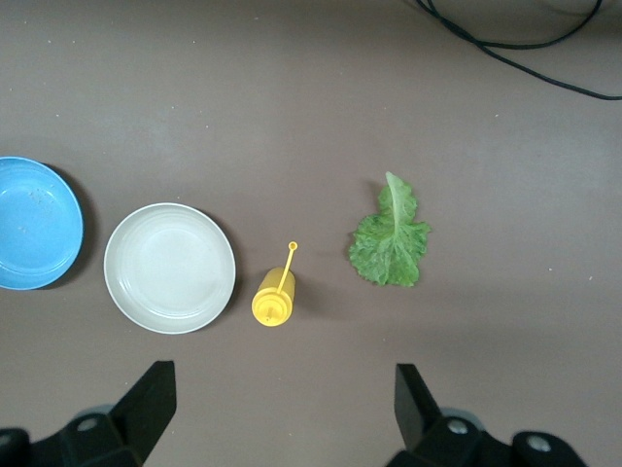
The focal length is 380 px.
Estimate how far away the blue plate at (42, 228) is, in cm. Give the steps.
True size ≈ 18.2 cm
Edges: (41, 164), (41, 286)
Size in pixels = 286 - 164 = 122 px
Depth = focal length * true size / size in pixels = 380 * 18.2 / 122 = 56.7 cm
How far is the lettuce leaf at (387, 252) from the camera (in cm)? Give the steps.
True size ≈ 13.8 cm
Edges: (372, 281), (416, 200)
Size in pixels = sqrt((416 - 372)^2 + (281 - 200)^2) = 92 px
Depth = focal length * true size / size in pixels = 380 * 13.8 / 92 = 57.0 cm
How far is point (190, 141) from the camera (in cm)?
56.4
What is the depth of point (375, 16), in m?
0.543
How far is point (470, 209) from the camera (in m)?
0.571
